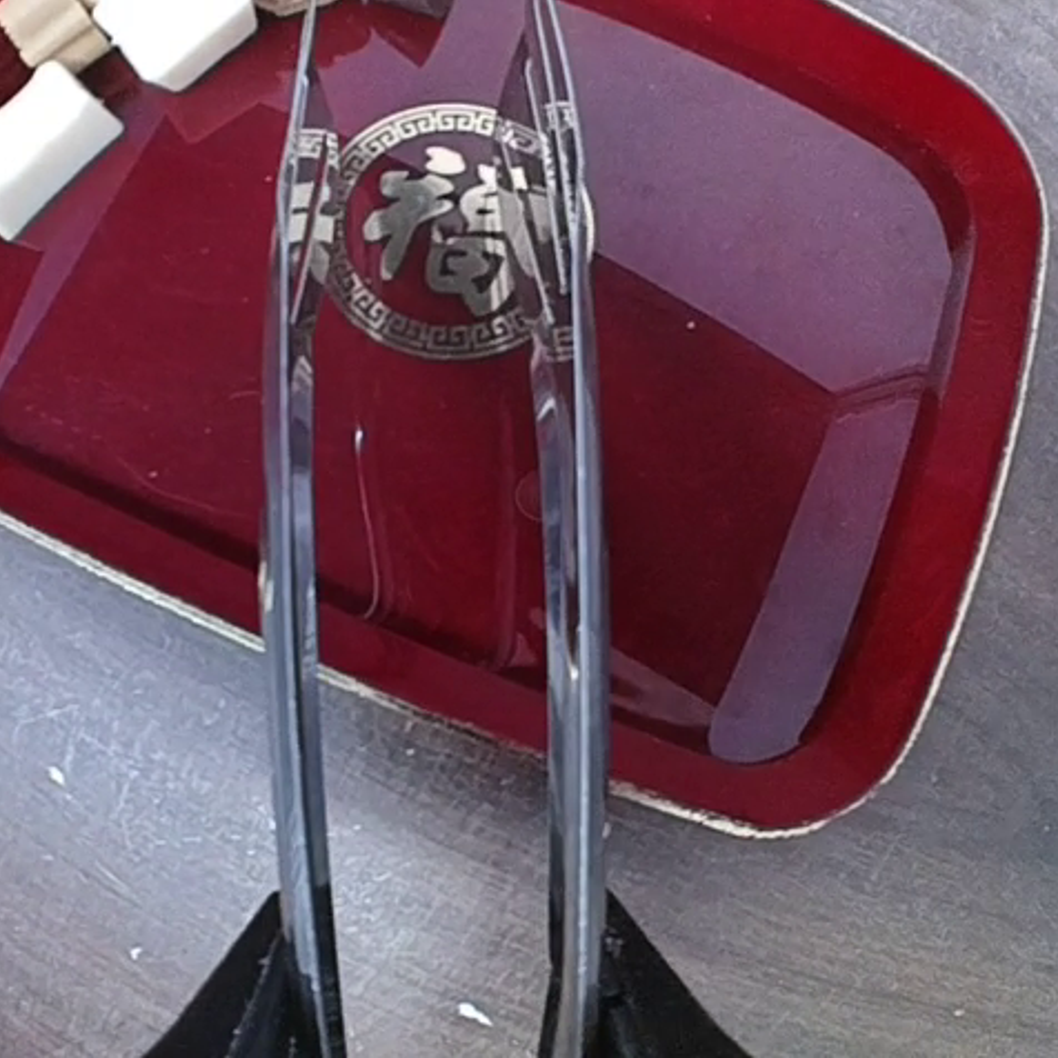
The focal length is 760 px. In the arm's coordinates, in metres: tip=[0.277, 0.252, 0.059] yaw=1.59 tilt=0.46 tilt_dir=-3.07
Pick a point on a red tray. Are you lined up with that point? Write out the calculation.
Red tray: at (821, 214)
Going straight down, the gripper lands at: (446, 807)
Offset right in the image ≈ 0.083 m
Offset up in the image ≈ 0.120 m
Image right, in the arm's axes = (cos(yaw), sin(yaw)) = (cos(1.59), sin(1.59)) = (-0.019, 1.000)
Image up, in the arm's axes = (-sin(yaw), cos(yaw)) = (-1.000, -0.019)
Move = offset right × image right + offset up × image up = 0.083 × (-0.019, 1.000) + 0.120 × (-1.000, -0.019) = (-0.122, 0.081) m
New position = tip + move = (0.277, 0.252) + (-0.122, 0.081) = (0.155, 0.333) m
Length of the move = √((-0.122)² + 0.081²) = 0.146 m
Lined up (within 0.02 m)? 0.146 ≥ 0.02, so no
